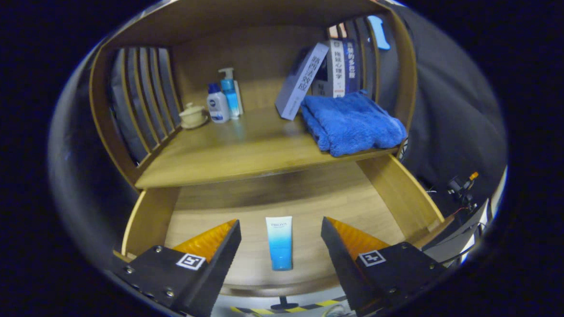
what depth is the surface at x=377, y=122 at It's 22.4 cm away.
How far is the surface at x=171, y=132 from where the picture was taken? Roughly 36.9 cm.
Camera-to-surface at x=274, y=194 range? The camera is 33.6 cm from the surface at x=274, y=194.
Compared with the surface at x=284, y=101, is the surface at x=319, y=214 closer to the camera? Yes or no? yes
the depth at the surface at x=377, y=257? It's 5.9 cm away.
Looking at this photo, what's the depth of the surface at x=285, y=158? It's 24.8 cm away.
Straight-line distance, the surface at x=274, y=194 to the surface at x=377, y=257? Approximately 28.7 cm.
